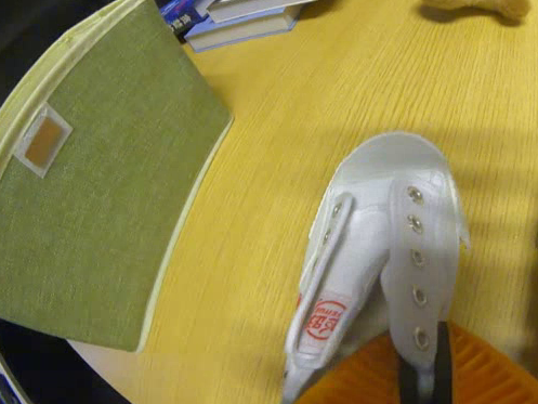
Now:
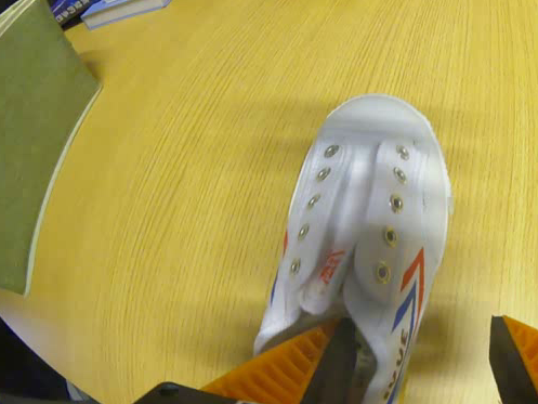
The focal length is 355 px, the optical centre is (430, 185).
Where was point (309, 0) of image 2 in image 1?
[470, 29]
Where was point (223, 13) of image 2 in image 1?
[372, 40]
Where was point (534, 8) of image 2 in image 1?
out of view
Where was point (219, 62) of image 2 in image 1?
[390, 94]
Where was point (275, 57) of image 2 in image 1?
[460, 92]
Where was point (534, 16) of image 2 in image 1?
out of view
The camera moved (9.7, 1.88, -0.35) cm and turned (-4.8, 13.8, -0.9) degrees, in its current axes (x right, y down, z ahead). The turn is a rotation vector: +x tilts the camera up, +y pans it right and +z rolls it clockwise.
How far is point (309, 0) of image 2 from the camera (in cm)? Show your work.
Match in image 1: (470, 29)
Lens distortion: too large to triangulate
Depth by eye: about 31.8 cm
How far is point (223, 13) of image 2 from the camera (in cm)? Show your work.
Match in image 1: (372, 40)
Lens distortion: too large to triangulate
Depth by eye: about 30.6 cm
